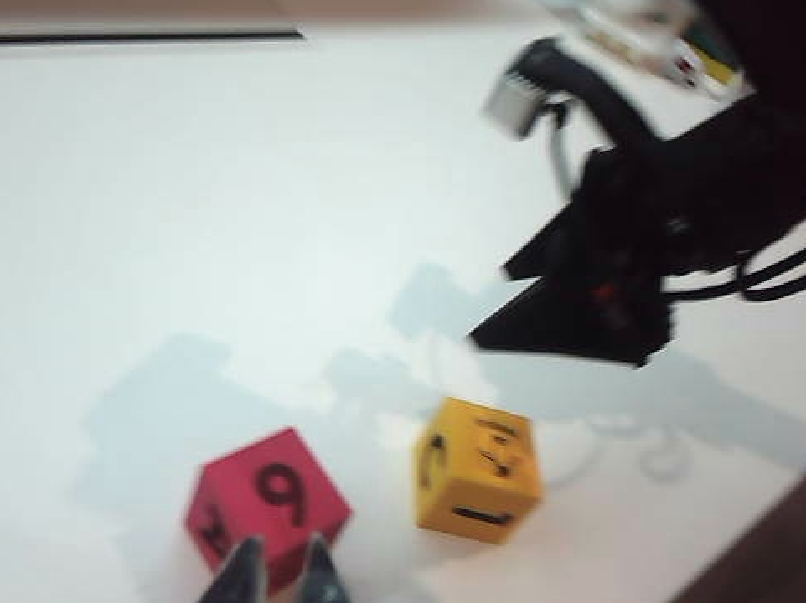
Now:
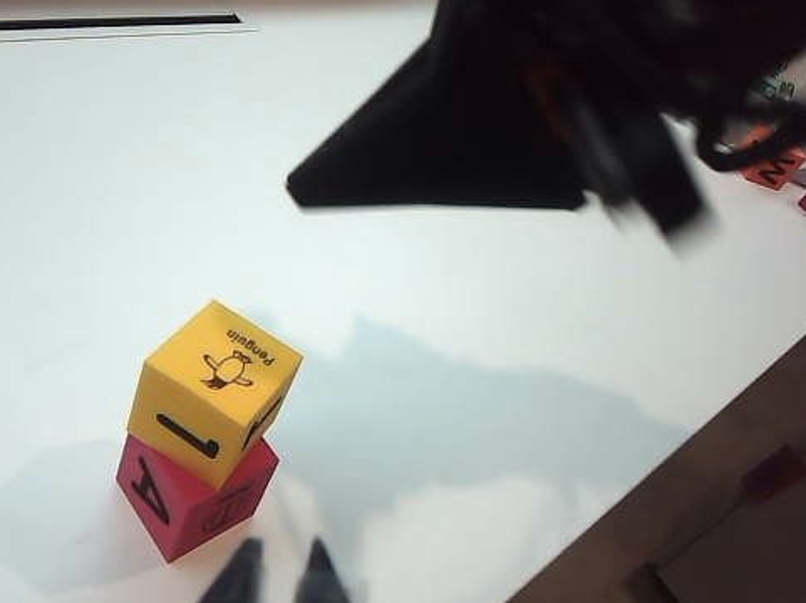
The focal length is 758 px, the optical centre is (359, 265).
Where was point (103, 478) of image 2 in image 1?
[167, 523]
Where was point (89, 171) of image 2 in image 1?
[153, 191]
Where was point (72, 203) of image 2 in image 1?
[137, 225]
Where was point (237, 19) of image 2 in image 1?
[299, 35]
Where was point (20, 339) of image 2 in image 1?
[85, 367]
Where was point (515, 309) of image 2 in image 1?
hidden
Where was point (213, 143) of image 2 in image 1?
[276, 162]
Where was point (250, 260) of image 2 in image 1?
[314, 287]
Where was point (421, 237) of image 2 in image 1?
[487, 264]
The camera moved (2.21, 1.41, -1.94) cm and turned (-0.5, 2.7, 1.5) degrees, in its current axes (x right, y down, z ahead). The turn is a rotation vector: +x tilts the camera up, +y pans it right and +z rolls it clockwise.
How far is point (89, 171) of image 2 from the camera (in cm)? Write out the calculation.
Match in image 1: (153, 191)
Lens distortion: small
Without the rotation = (153, 191) rotated by (0.5, -2.7, -1.5) degrees = (112, 189)
Parallax in x = 112 - 89 = 23 px
Pixels from centre = 112 - 359 = -247 px
Depth = (focal length * move right - pixels from centre * move ahead) / parallax = (758 * 2.21 - (-247) * (-1.94)) / 23 = (1675.18 - 479.18) / 23 = 1196 / 23 = 52.0 cm
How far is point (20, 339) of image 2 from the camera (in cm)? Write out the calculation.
Match in image 1: (85, 367)
Lens distortion: small
Without the rotation = (85, 367) rotated by (0.5, -2.7, -1.5) degrees = (47, 370)
Parallax in y = 370 - 339 = 31 px
Pixels from centre = 370 - 265 = 105 px
Depth = (focal length * move down - pixels from centre * move ahead) / parallax = (758 * 1.41 - 105 * (-1.94)) / 31 = (1068.78 - (-203.7)) / 31 = 1272.48 / 31 = 41.0 cm
